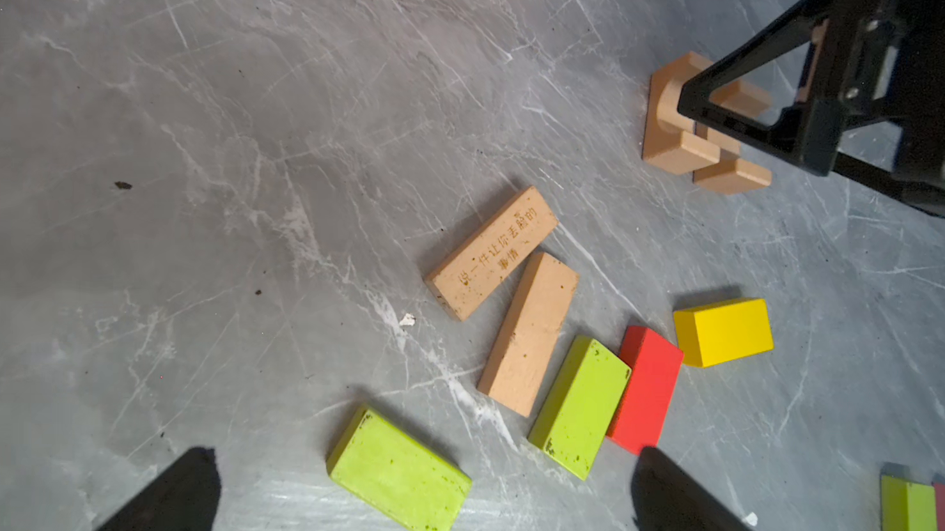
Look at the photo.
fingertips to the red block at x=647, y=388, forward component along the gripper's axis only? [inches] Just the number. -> 4.3
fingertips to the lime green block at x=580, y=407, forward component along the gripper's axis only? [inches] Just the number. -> 3.8
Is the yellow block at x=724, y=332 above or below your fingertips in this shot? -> above
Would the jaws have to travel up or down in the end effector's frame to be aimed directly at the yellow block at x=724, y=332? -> down
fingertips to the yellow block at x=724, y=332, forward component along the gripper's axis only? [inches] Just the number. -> 5.5
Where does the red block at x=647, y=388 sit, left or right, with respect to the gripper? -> right
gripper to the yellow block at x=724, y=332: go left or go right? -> right
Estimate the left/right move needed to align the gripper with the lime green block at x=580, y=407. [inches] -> 3.2 right
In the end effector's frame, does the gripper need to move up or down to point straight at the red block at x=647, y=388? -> down
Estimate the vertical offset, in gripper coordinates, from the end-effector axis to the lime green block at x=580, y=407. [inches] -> 3.5 down
